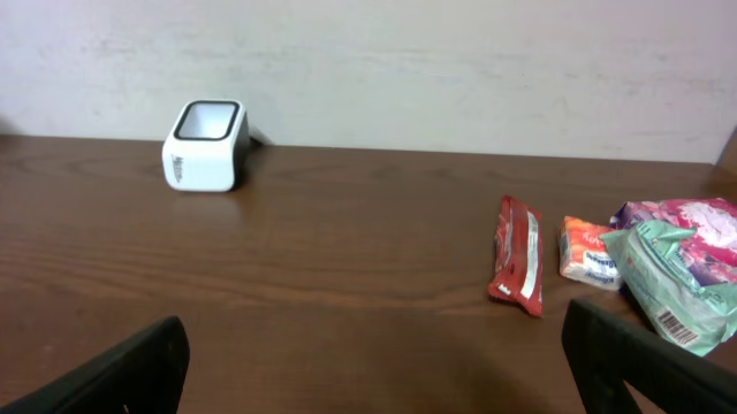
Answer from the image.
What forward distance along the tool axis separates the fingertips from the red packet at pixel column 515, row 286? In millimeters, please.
The red packet at pixel column 515, row 286 lies ahead of the gripper tips, along the gripper axis, by 191 mm.

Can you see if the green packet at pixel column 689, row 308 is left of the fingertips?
no

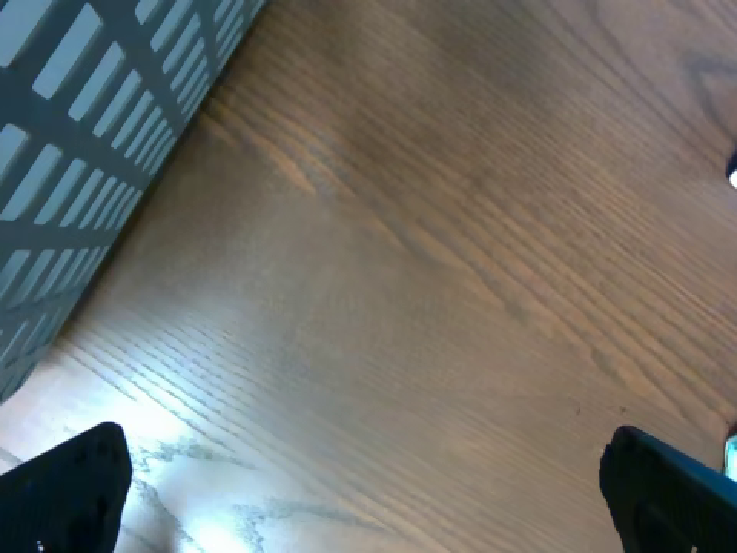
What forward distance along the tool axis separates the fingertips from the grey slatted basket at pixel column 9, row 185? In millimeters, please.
The grey slatted basket lies ahead of the gripper tips, along the gripper axis, by 70 mm.

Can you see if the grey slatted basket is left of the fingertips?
yes

